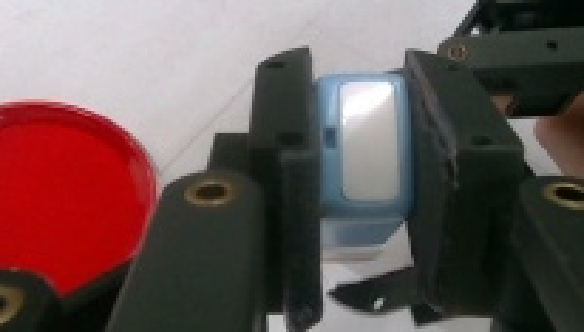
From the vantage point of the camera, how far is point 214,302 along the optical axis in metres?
0.062

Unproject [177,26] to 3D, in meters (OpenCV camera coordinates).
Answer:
(-0.048, -0.059, 0.262)

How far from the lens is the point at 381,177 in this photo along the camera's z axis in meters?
0.103

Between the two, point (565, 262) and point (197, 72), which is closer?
point (565, 262)

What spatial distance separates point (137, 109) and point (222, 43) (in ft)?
0.167

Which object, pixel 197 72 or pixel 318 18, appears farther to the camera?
pixel 318 18

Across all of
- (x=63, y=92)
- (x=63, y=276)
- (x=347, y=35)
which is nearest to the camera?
(x=63, y=276)

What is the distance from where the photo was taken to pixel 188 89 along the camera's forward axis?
0.803 ft

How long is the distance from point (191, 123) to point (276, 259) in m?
0.152

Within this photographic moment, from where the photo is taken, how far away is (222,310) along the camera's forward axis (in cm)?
6.0

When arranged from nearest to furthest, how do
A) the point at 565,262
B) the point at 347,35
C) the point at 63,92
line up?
the point at 565,262, the point at 63,92, the point at 347,35

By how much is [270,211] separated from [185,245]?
21 mm

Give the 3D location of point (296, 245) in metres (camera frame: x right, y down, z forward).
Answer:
(0.001, 0.012, 0.090)

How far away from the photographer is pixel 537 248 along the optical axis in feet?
0.234

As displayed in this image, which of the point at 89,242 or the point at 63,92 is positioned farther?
the point at 63,92

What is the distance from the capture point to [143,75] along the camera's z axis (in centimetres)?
24.3

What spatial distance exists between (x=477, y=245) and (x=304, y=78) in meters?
0.040

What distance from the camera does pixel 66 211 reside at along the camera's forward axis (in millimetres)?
192

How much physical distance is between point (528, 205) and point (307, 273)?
0.111 ft

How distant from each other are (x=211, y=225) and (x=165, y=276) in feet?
0.034

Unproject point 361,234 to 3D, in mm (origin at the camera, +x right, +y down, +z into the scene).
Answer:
(13, 12, 112)

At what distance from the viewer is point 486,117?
90 millimetres

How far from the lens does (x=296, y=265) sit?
0.091 m
